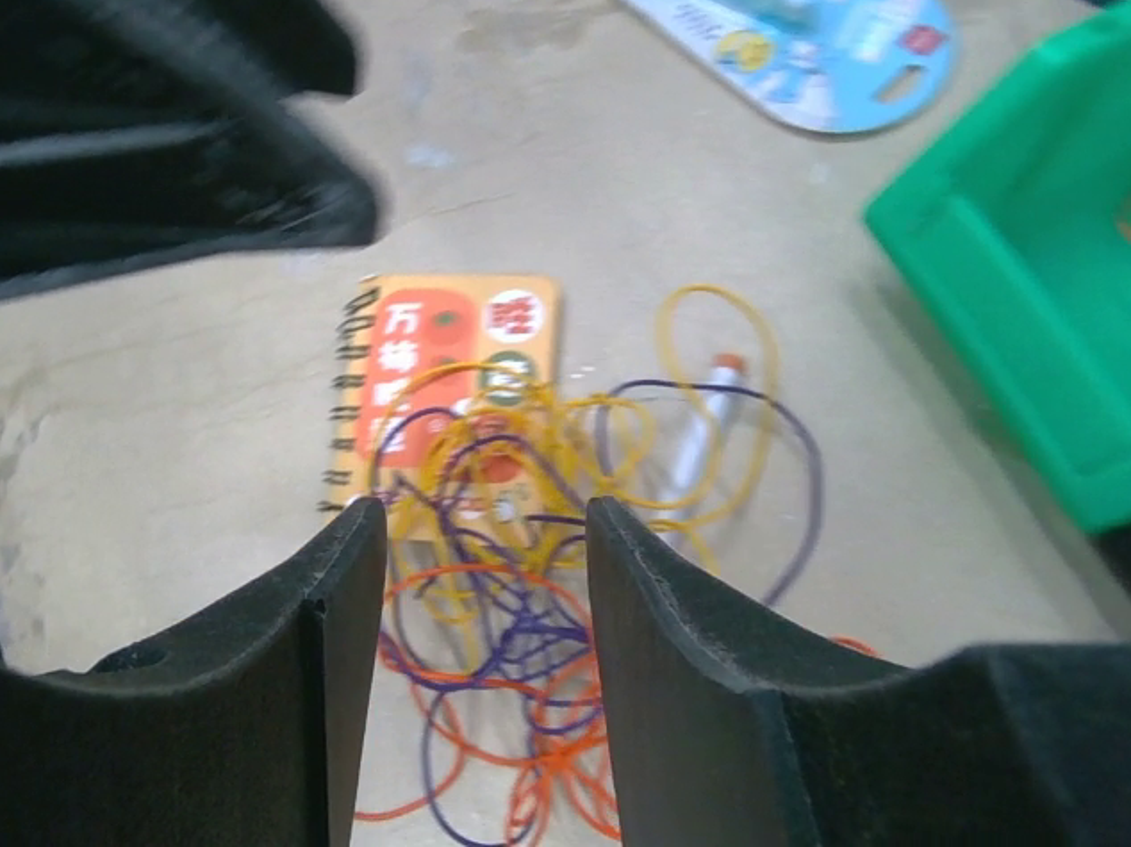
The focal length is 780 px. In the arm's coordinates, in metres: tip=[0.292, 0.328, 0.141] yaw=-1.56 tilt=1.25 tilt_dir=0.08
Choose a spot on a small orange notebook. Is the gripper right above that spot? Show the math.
Small orange notebook: pixel (429, 321)
Where the gripper would land: (567, 596)
Gap right in the image ≈ -0.048 m
Gap up in the image ≈ 0.106 m
Image right, in the arm's axes = (cos(yaw), sin(yaw)) = (cos(-1.56), sin(-1.56)) = (0.011, -1.000)
Image up, in the arm's axes = (-sin(yaw), cos(yaw)) = (1.000, 0.011)
Move = gap right * image right + gap up * image up = -0.048 * (0.011, -1.000) + 0.106 * (1.000, 0.011) = (0.105, 0.049) m
Target = tip + move = (0.292, 0.328) + (0.105, 0.049) = (0.397, 0.377) m
Length of the move = sqrt(0.105^2 + 0.049^2) = 0.116 m
Lined up (within 0.02 m)? 0.116 >= 0.02, so no
